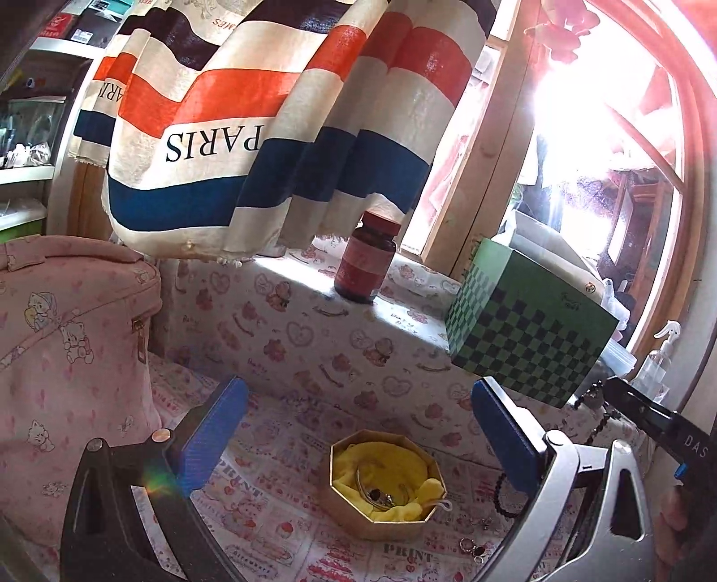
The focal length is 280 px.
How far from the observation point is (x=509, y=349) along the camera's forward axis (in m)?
0.25

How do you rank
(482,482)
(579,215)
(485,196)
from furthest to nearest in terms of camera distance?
(579,215) → (485,196) → (482,482)

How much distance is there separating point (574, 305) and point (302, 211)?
0.28 meters

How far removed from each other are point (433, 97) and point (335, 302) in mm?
245

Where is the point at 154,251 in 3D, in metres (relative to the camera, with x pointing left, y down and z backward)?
(0.282, -0.066, -0.304)

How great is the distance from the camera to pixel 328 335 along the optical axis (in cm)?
31.8

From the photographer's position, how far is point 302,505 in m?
0.20

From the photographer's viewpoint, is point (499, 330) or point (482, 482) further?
point (482, 482)

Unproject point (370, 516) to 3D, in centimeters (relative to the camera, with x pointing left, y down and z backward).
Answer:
(-1.2, 19.7, -19.2)

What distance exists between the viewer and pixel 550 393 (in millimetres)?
254

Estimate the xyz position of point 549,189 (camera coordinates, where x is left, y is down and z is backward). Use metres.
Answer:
(-0.593, -0.337, -0.646)

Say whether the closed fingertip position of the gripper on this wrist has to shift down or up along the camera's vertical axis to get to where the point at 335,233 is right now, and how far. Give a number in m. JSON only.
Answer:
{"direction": "up", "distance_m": 0.102}

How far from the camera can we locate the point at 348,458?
239mm

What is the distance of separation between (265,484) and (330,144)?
12.31 inches

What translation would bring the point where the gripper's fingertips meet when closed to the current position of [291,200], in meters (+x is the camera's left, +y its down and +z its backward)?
(0.056, -0.120, -0.093)

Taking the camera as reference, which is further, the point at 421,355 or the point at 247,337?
the point at 247,337

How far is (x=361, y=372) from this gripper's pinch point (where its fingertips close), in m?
0.20

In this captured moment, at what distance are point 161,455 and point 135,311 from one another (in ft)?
0.42

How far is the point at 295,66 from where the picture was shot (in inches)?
9.66

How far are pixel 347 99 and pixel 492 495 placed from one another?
48.0cm

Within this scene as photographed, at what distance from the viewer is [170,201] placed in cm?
27.0

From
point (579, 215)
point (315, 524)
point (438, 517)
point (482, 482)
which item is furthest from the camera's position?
point (579, 215)

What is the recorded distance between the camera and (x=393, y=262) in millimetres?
400

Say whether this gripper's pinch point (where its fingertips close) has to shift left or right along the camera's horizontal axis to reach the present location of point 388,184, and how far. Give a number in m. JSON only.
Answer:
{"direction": "right", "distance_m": 0.033}

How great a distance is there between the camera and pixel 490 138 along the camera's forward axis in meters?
0.36

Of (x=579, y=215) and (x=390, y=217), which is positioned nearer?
(x=390, y=217)

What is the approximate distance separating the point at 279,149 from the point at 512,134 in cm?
38.8
